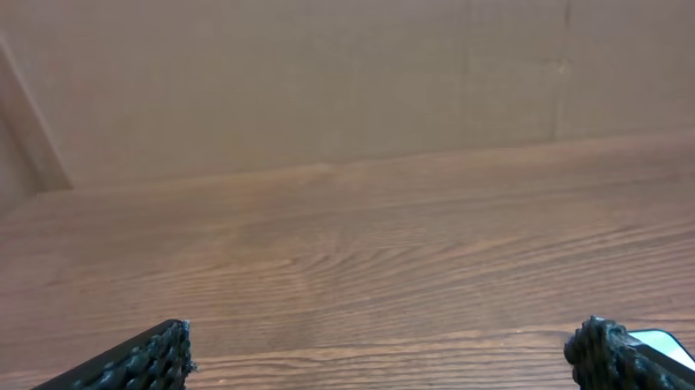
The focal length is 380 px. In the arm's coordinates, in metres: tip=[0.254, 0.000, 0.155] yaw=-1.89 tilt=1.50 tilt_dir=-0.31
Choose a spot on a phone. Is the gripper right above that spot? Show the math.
Phone: at (663, 340)
Going straight down, the gripper lands: below the image
Error right in the image: about 0.198 m
Error up in the image: about 0.116 m
Image right, in the arm's axes = (cos(yaw), sin(yaw)) = (cos(-1.89), sin(-1.89)) = (-0.314, -0.949)
Image up, in the arm's axes = (-sin(yaw), cos(yaw)) = (0.949, -0.314)
Move = error right * image right + error up * image up = 0.198 * (-0.314, -0.949) + 0.116 * (0.949, -0.314) = (0.048, -0.224) m
Target = tip + move = (0.254, 0.000) + (0.048, -0.224) = (0.302, -0.224) m
Length of the move = sqrt(0.048^2 + (-0.224)^2) = 0.229 m
Lined up (within 0.02 m)? 0.229 >= 0.02, so no
